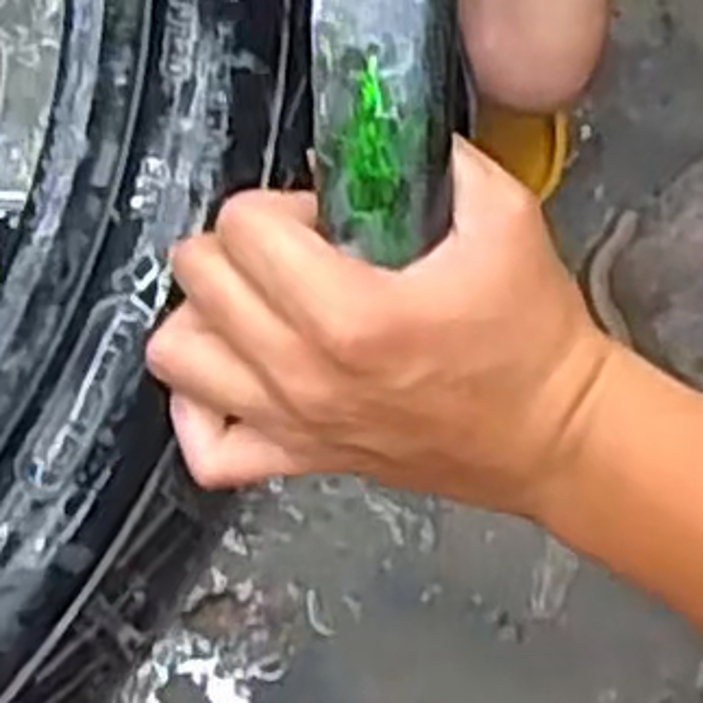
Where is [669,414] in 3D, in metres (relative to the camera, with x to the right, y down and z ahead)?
(0.077, 0.015, 0.356)

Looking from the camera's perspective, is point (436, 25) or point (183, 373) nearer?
point (436, 25)

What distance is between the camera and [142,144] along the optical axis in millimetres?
396

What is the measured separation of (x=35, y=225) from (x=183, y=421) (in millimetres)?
76

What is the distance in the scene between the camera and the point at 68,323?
0.391m

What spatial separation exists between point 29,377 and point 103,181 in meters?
0.061

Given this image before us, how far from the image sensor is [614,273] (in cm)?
64.8

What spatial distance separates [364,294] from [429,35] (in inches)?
2.56

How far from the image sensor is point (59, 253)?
0.400m

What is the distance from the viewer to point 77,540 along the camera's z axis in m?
0.390

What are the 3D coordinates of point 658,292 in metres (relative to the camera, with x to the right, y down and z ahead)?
(0.129, -0.026, 0.609)

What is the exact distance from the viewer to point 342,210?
1.154 feet

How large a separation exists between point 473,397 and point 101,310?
0.357ft

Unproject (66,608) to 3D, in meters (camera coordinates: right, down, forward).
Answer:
(-0.078, 0.070, 0.389)

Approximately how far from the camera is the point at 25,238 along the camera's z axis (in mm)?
403

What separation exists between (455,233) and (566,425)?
0.056m

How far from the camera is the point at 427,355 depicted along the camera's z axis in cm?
34.9

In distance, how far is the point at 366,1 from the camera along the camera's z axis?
338 millimetres

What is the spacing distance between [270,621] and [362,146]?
0.340m
